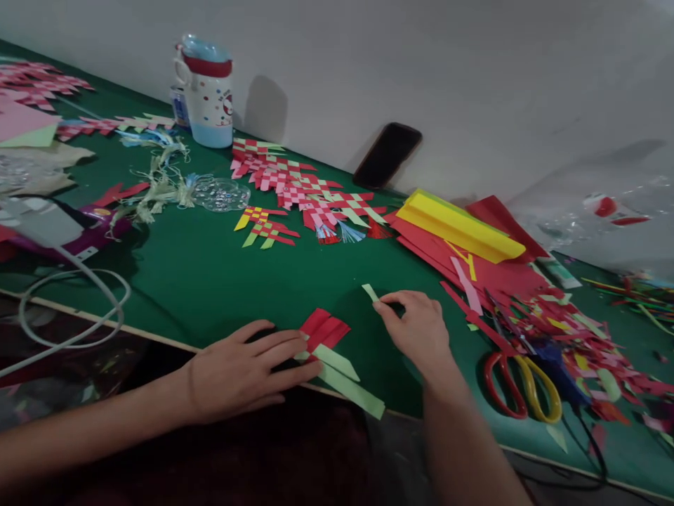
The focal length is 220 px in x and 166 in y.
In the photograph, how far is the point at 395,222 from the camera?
0.494m

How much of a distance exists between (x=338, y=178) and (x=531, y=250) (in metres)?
0.484

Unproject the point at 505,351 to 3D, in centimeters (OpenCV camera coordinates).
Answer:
(26.7, 20.8, 39.0)

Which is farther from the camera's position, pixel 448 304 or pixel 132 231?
pixel 448 304

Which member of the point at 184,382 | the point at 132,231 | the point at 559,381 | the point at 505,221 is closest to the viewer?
the point at 184,382

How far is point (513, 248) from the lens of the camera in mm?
502

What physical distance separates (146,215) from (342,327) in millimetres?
363

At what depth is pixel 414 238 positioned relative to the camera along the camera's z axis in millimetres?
486

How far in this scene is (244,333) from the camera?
0.241 metres

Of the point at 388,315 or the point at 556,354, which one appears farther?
the point at 556,354

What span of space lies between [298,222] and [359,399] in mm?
345

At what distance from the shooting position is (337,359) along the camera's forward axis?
27.9 cm

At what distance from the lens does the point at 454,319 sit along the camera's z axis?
1.328ft

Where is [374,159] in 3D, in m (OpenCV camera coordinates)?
(0.081, -0.276, 0.498)

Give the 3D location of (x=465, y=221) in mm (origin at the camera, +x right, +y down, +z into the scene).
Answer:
(264, -87, 490)

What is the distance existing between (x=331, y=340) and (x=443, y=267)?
0.973 feet

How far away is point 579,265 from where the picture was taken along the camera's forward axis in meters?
0.710

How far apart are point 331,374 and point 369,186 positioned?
0.497m

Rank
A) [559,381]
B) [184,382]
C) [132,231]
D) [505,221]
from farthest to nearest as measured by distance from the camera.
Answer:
[505,221] > [559,381] > [132,231] > [184,382]

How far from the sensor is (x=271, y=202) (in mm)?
413

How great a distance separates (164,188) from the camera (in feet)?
1.105

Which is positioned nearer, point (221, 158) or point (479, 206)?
point (221, 158)

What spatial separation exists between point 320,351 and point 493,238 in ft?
1.486
